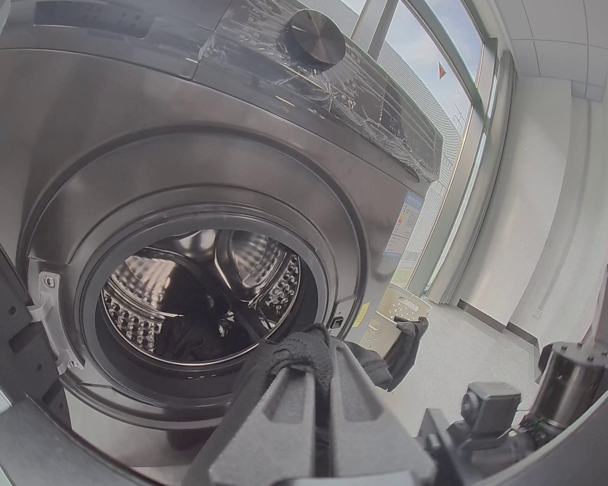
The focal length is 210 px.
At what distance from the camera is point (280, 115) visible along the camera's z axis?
168 millimetres

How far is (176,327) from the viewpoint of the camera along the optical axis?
43.4 cm

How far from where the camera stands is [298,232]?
0.787 feet

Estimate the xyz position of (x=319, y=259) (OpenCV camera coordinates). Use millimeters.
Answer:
(20, 22, 272)

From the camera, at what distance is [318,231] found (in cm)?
26.0

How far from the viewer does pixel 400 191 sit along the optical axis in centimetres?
29.3

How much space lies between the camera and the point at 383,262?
344 millimetres

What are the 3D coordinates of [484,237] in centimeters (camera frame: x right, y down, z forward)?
(177.5, -3.2, 167.3)

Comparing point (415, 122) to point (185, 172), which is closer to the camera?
point (185, 172)

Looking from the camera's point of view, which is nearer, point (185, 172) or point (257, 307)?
point (185, 172)

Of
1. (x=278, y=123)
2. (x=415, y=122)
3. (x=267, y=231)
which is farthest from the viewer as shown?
(x=415, y=122)

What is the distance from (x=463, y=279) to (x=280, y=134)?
2.355 metres

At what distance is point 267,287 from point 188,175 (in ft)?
1.609

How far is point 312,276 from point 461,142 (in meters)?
2.087

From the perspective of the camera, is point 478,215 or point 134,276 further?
point 478,215

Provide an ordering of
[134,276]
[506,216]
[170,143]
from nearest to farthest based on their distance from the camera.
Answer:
[170,143], [134,276], [506,216]

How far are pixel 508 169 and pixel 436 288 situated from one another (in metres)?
1.413

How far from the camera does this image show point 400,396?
837 millimetres

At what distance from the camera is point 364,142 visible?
0.221 meters

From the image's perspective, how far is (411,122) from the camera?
0.808 ft

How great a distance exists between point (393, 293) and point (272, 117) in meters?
0.954

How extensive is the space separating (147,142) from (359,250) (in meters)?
0.285

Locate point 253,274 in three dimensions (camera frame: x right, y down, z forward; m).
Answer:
(-0.141, 0.088, 0.585)
